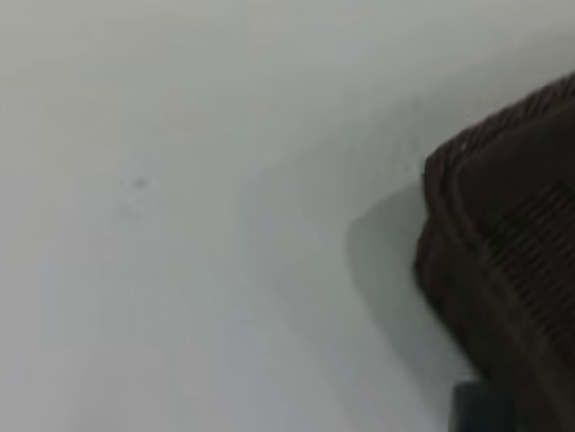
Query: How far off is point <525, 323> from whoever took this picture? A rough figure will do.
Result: 0.37 metres.
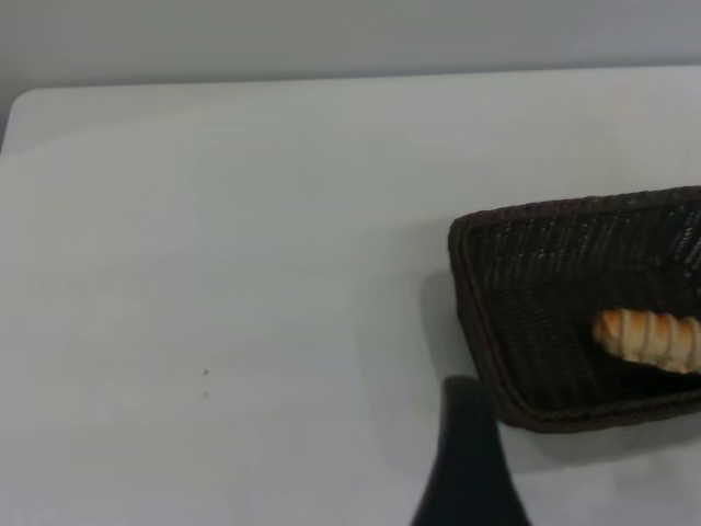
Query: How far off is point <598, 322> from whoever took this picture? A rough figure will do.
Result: 0.57 metres.
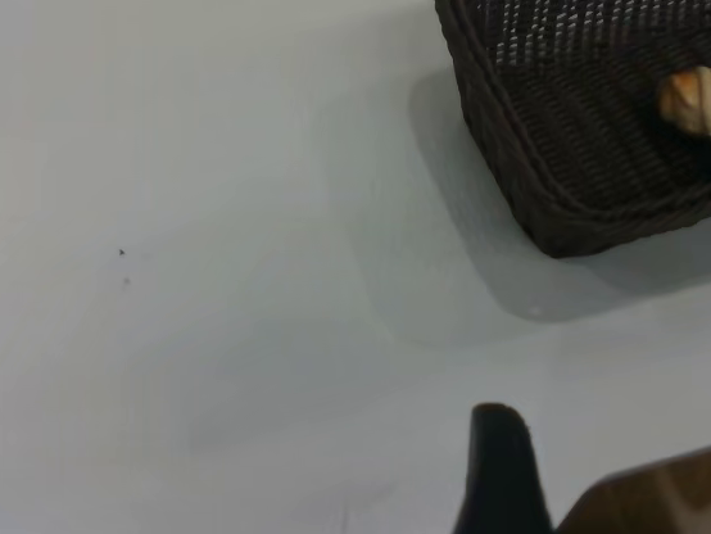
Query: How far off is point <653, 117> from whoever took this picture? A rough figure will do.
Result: 0.50 metres.
